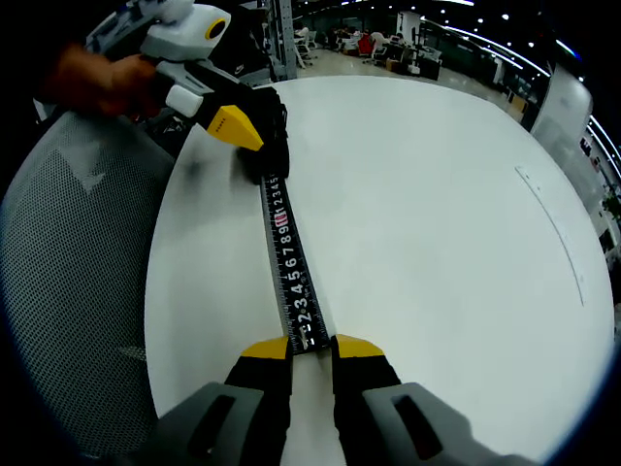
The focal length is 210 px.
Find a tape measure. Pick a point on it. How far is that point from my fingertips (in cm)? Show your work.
Where the fingertips would meet: at (318, 334), depth: about 12.5 cm
Tape measure: at (301, 313), depth: about 12.2 cm
Forward = object depth - fingertip depth = 12.2 - 12.5 = -0.3 cm
Right of the fingertips: about -1.1 cm
Down from the fingertips: about -1.7 cm
Straight-line distance = sqrt(forward^2 + right^2 + down^2) = sqrt((-0.3)^2 + (-1.1)^2 + (-1.7)^2) = 2.0 cm
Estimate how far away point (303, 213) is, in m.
0.181
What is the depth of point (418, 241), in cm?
16.1
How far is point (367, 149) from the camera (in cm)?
23.0
